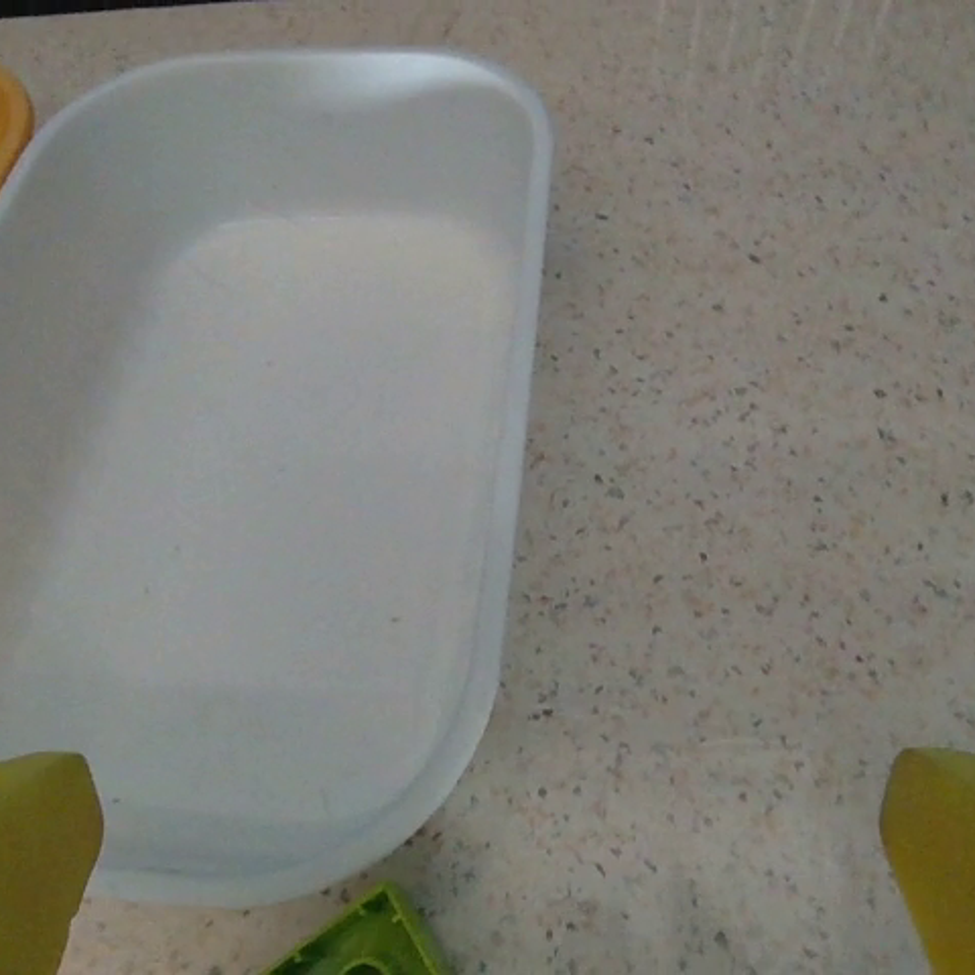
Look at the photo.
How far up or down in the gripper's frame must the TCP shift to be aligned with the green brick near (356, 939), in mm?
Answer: 97 millimeters down
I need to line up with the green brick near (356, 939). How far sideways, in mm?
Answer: 29 millimeters left
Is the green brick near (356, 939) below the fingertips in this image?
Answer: yes
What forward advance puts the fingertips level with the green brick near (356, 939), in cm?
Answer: 4.7 centimeters
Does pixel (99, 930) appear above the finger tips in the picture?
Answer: no
